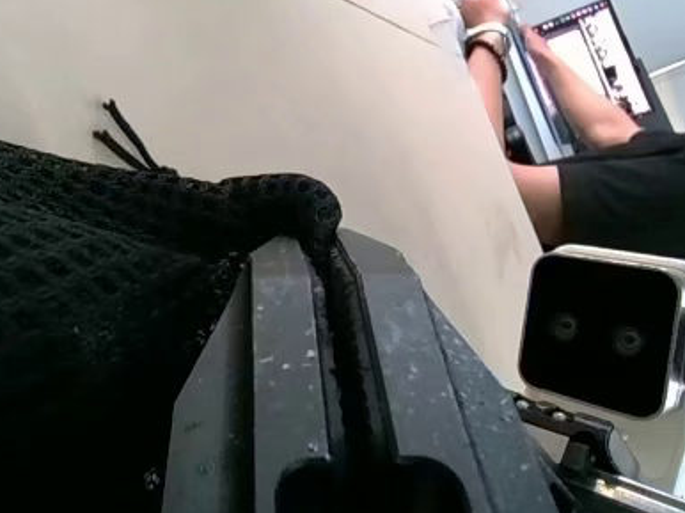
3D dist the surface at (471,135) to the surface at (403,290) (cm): 57.2
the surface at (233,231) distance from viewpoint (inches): 3.9
